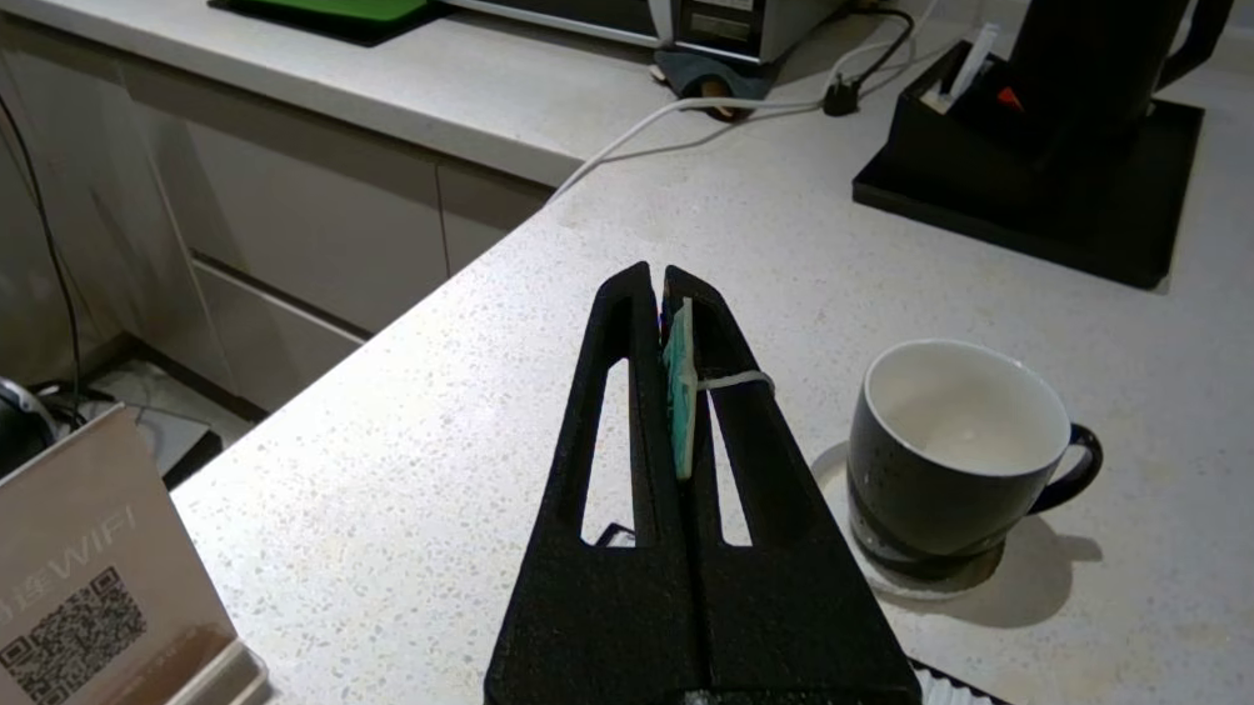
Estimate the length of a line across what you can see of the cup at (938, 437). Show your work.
True size ≈ 9.8 cm
Edges: (880, 356), (1007, 533)
Size in pixels = √((1007 − 880)² + (533 − 356)²) = 218 px
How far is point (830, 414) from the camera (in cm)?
50.7
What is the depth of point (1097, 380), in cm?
53.1
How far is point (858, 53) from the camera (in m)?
0.958
